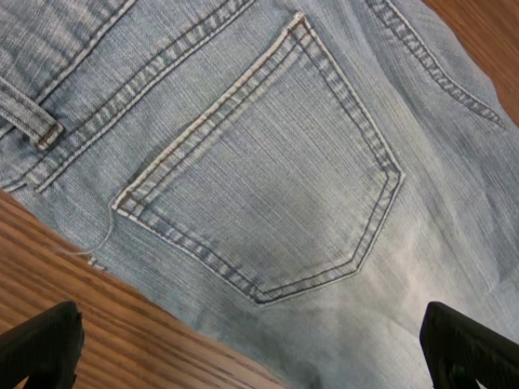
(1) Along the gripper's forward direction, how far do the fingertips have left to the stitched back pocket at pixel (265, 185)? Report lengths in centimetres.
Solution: ~12.7 cm
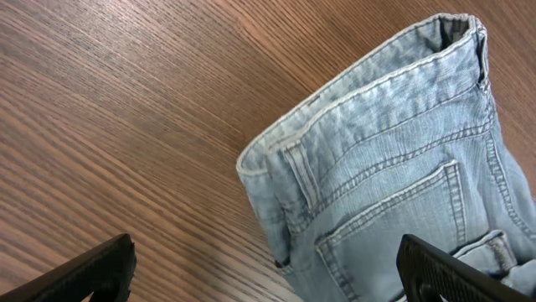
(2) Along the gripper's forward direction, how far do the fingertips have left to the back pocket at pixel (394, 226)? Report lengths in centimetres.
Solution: ~10.6 cm
